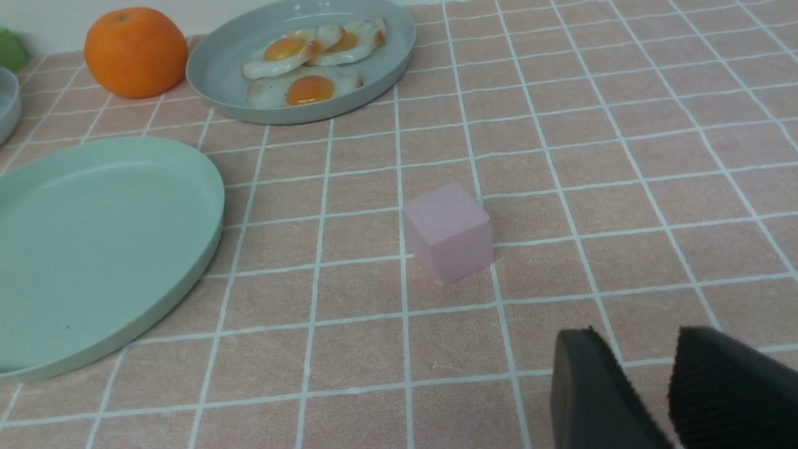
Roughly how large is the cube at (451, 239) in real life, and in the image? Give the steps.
Actual size ≈ 4.7 cm
Opposite edges: (432, 192), (467, 276)
Size in the image = √((467 − 432)² + (276 − 192)²) = 91 px
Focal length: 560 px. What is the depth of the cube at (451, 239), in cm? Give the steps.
Distance from the camera = focal length × actual size ÷ size in the image = 560 × 4.7 ÷ 91 = 28.9 cm
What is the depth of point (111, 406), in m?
0.266
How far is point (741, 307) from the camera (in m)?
0.265
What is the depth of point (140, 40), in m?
0.433
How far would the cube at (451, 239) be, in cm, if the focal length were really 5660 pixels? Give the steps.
Distance from the camera = focal length × actual size ÷ size in the image = 5660 × 4.7 ÷ 91 = 292.3 cm
